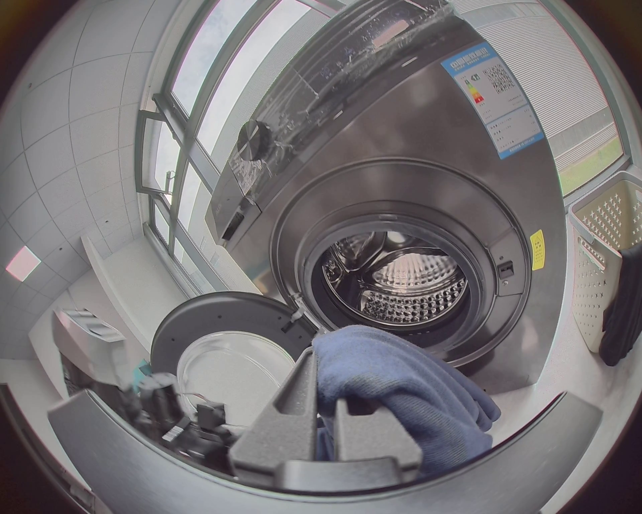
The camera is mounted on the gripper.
camera depth of the point at (379, 218) - 204 millimeters
point-to-point distance the point at (253, 225)–the point at (192, 207) - 2110 millimeters
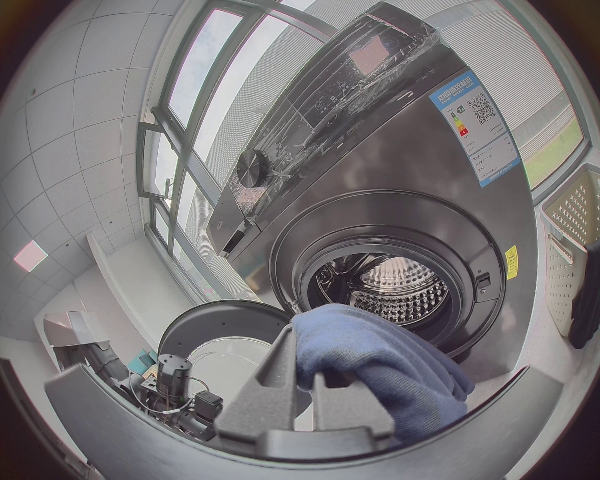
camera depth of the point at (375, 199) - 180 millimeters
point-to-point distance the point at (229, 195)–the point at (413, 188) - 298 millimeters
